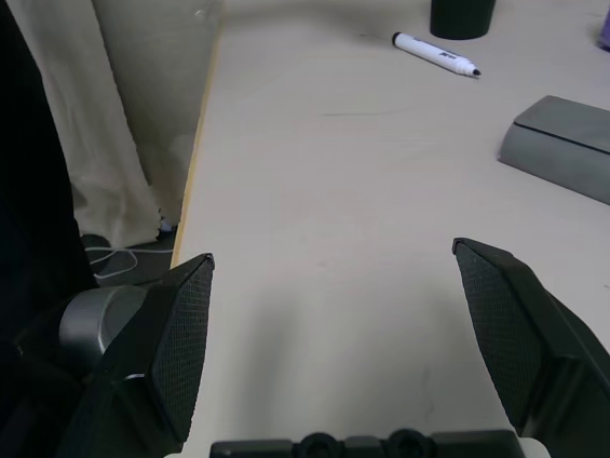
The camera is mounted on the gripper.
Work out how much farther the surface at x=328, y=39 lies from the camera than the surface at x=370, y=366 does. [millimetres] 318 millimeters
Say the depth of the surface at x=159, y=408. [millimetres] 84 millimeters
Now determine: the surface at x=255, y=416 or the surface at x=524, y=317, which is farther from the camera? the surface at x=255, y=416
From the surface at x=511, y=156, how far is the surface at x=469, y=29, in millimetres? 238 millimeters
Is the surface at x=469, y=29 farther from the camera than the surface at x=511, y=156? yep
